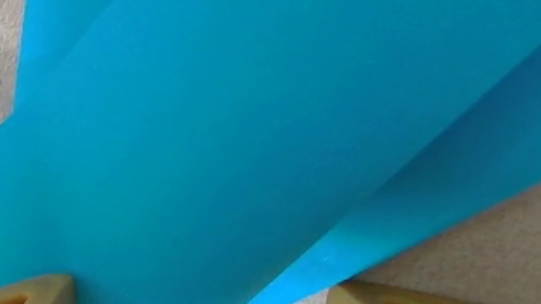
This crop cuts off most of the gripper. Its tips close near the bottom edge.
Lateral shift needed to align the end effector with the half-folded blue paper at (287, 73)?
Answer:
right 0.8 centimetres
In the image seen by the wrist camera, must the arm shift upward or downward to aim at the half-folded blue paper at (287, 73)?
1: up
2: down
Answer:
1
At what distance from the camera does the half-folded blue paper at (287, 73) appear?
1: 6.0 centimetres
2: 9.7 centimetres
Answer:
1
